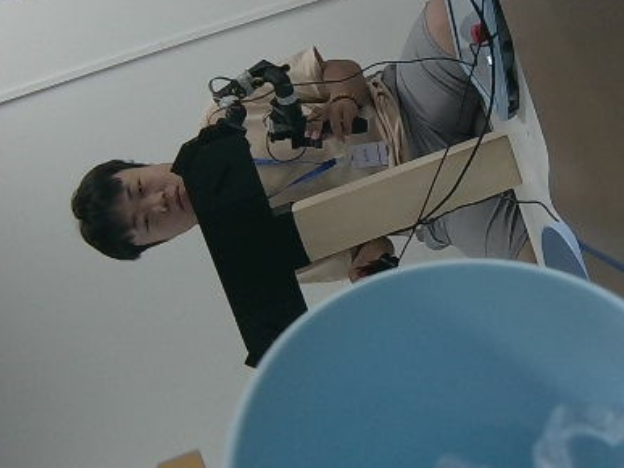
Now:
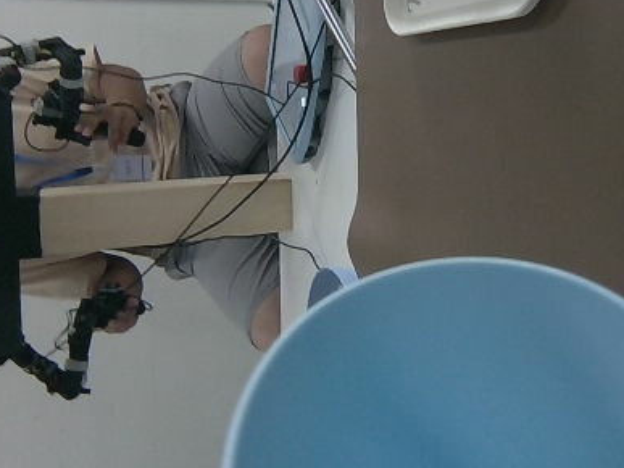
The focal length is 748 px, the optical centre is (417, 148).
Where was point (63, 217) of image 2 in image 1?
[317, 224]
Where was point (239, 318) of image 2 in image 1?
hidden
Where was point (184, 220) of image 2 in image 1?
[419, 200]
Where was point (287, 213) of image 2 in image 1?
[514, 169]
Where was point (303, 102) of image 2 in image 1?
[490, 60]
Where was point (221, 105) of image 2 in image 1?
[426, 79]
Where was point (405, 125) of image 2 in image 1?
[564, 73]
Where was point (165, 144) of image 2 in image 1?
[390, 127]
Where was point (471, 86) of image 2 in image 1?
[608, 21]
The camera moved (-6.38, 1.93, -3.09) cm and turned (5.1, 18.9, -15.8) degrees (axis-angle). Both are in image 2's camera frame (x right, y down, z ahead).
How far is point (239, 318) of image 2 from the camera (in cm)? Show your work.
In image 1: hidden, so can't triangulate
Depth ≈ 151.2 cm
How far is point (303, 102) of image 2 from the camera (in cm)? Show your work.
In image 1: (490, 60)
Lens distortion: small
Corrected for the turn = (490, 60) rotated by (-5.1, -18.9, 15.8) degrees = (256, 115)
Disparity in x = 256 - 303 = -47 px
Pixels from centre = 256 - 417 = -161 px
Depth = (focal length * move right - pixels from centre * move ahead) / disparity = (748 * (-6.38) - (-161) * (-3.09)) / (-47) = (-4772.24 - 497.49) / (-47) = -5269.73 / (-47) = 112.1 cm
